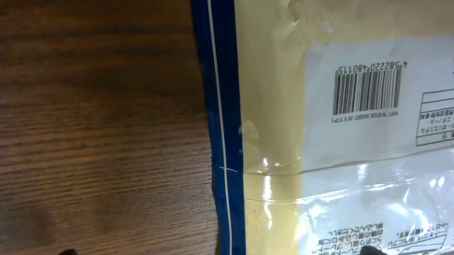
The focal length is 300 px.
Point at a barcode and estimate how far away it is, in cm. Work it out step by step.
Location: (366, 90)
Opposite edges: (365, 72), (368, 109)
Size in the image = sqrt((368 - 365)**2 + (109 - 72)**2) = 37 px
Physical size ~ 1.3 cm
Distance = focal length * physical size / size in the image = 300 * 1.3 / 37 = 10.5 cm
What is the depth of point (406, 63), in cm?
10.2
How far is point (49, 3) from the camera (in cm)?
7.8
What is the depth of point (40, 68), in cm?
8.3
